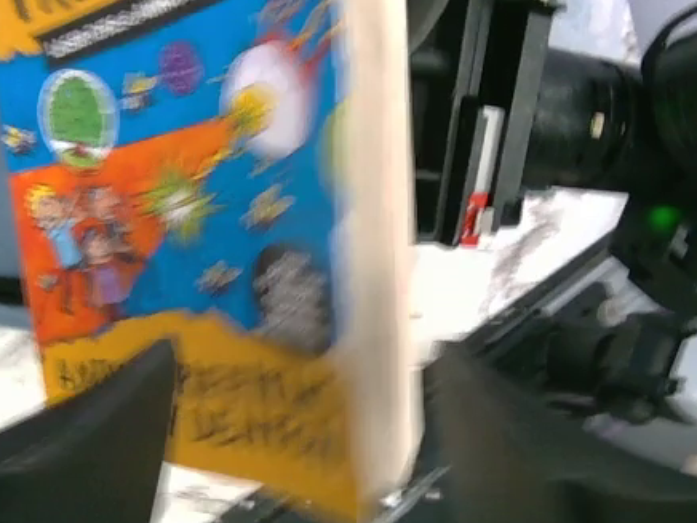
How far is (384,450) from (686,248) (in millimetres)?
185

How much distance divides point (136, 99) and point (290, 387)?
8.8 cm

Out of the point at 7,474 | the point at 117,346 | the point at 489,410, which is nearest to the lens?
the point at 7,474

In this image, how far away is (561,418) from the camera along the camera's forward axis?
0.097 meters

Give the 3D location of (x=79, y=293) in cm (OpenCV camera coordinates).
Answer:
(-8.4, 1.0, 19.4)

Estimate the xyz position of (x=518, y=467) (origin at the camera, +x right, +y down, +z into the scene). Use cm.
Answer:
(2.3, 2.8, 8.4)

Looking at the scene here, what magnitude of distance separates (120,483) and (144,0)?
0.394ft

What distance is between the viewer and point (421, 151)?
0.224 meters

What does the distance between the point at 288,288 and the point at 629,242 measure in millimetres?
197

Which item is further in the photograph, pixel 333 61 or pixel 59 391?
pixel 59 391

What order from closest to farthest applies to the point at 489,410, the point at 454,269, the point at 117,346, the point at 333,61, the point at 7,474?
1. the point at 7,474
2. the point at 489,410
3. the point at 333,61
4. the point at 117,346
5. the point at 454,269

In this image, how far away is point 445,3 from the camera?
0.207 m

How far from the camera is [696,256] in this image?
0.265 meters

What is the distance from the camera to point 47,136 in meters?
0.187

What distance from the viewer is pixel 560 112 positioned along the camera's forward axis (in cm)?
22.9

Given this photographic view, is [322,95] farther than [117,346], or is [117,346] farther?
[117,346]

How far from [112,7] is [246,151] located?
0.186 feet

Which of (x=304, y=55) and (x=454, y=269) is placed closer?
(x=304, y=55)

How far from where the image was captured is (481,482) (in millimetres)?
104

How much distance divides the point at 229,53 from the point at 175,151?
0.030 m

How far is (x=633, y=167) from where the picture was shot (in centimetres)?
25.3

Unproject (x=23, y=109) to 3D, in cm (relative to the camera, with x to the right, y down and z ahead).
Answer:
(-10.0, -4.7, 19.0)

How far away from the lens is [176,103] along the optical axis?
162 millimetres
